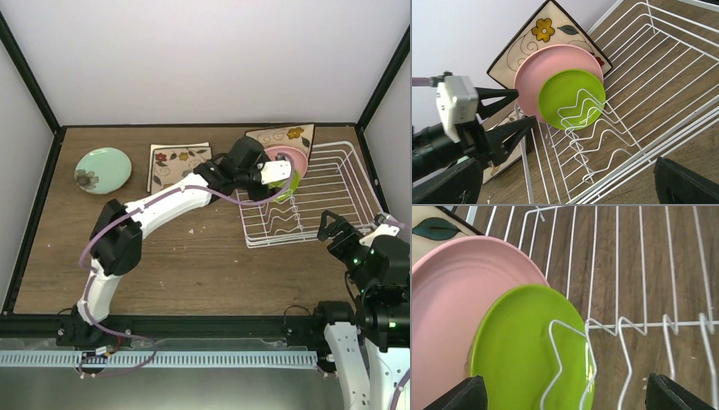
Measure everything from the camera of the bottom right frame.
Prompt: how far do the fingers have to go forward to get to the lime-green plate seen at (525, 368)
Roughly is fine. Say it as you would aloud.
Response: four inches

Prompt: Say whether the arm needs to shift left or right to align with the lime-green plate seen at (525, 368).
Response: left

